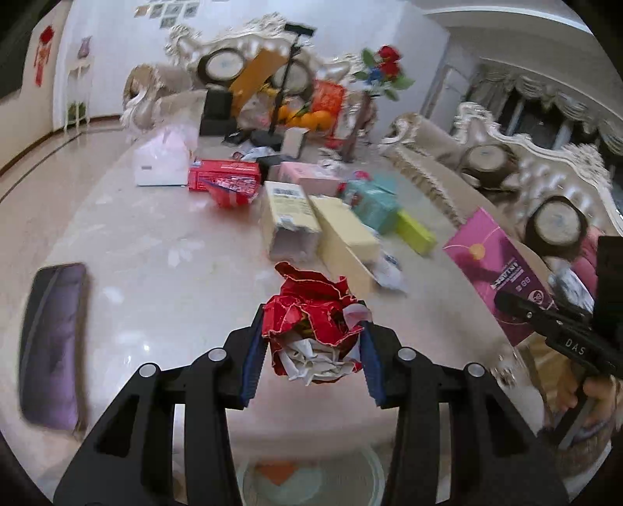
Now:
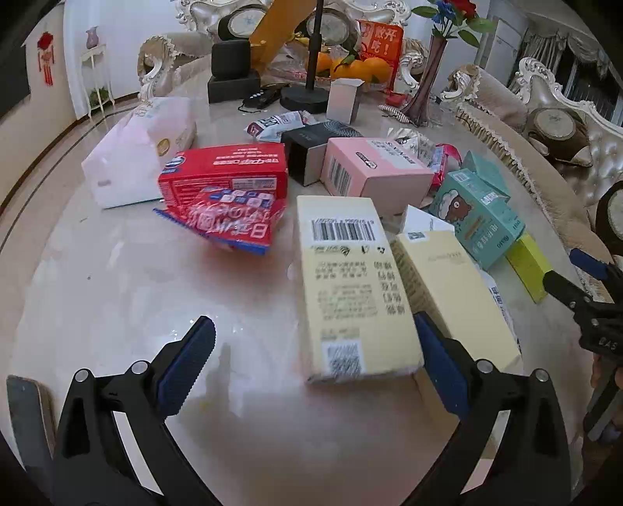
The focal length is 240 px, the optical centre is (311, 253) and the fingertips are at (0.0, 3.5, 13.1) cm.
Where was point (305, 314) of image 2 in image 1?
[270, 213]
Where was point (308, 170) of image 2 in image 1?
[270, 176]
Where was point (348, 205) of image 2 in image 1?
[289, 185]
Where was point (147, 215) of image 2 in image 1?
[170, 192]
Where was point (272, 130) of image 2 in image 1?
[250, 156]
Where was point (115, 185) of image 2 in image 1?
[153, 170]
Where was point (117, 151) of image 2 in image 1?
[161, 149]
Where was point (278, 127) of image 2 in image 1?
[253, 155]
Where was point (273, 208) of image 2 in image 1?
[255, 186]
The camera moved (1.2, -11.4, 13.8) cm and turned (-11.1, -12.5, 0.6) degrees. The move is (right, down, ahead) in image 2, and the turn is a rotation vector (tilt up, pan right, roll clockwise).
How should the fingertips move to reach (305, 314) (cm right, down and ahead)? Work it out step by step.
Same point in image 1: (270, 213)
Lens distortion: small
Corrected for the turn = (270, 213) rotated by (11.1, 12.5, -0.6) degrees = (321, 164)
Shift in y = 164 - 314 = -150 px
Pixels from centre = 164 - 253 = -89 px
Depth = (focal length × move down - pixels from centre × move ahead) / shift = (240 × (-11.4) - (-89) × 13.8) / (-150) = (-2736 - (-1228.2)) / (-150) = -1507.8 / (-150) = 10.1 cm
Right of the camera = (x - centre x) × depth / focal length = (305 - 311) × 10.1 / 240 = -0.3 cm
Down from the camera = (y - centre y) × depth / focal length = (314 - 253) × 10.1 / 240 = 2.6 cm
Offset = (right, down, depth) - fingertips = (-0.3, 2.6, 10.1) - (0.0, 3.5, 13.1) = (-0.3, -0.9, -3.0) cm
Between the fingers? maybe
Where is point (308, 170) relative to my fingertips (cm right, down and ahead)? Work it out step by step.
Same point in image 1: (270, 176)
Lens distortion: too large to triangulate
Estimated depth ≈ 20.8 cm
Right of the camera ≈ -0.3 cm
Down from the camera ≈ -7.5 cm
Offset = (right, down, depth) - fingertips = (-0.3, -7.5, 20.8) - (0.0, 3.5, 13.1) = (-0.3, -11.0, 7.7) cm
Between the fingers? no
